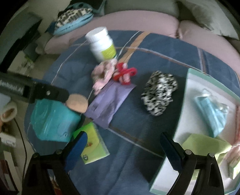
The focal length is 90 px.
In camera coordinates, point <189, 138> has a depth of 0.112 m.
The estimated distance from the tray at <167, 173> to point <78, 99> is 0.212 m.
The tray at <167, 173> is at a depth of 0.102 m.
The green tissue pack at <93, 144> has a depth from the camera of 0.132 m.
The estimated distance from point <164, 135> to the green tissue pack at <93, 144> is 0.107 m.
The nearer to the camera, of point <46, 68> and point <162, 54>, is point <162, 54>.
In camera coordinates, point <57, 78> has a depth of 0.276 m.
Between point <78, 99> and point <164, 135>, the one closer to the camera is point <164, 135>.
